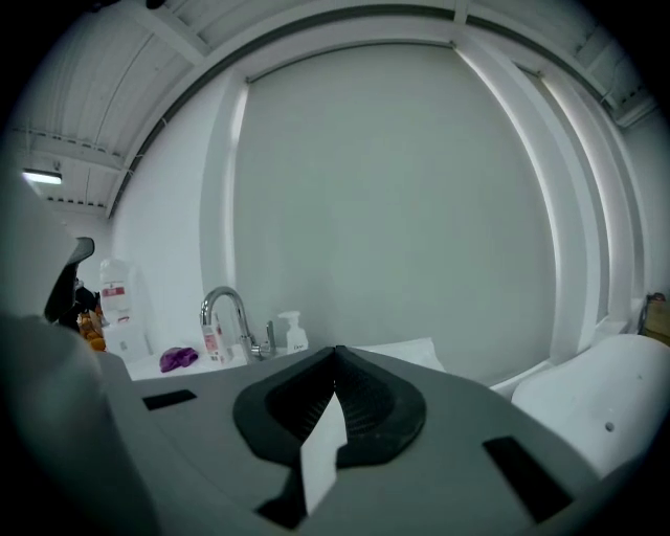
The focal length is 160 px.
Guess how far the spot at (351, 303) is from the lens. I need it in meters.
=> Approx. 0.537m.
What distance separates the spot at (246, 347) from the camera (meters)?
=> Approx. 0.390m.
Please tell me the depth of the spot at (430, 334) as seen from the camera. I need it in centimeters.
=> Approx. 47.8cm.
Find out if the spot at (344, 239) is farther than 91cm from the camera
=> Nope.
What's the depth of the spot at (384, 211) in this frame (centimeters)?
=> Approx. 50.6cm.
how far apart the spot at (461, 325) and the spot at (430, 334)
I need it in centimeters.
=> Approx. 11.7cm.
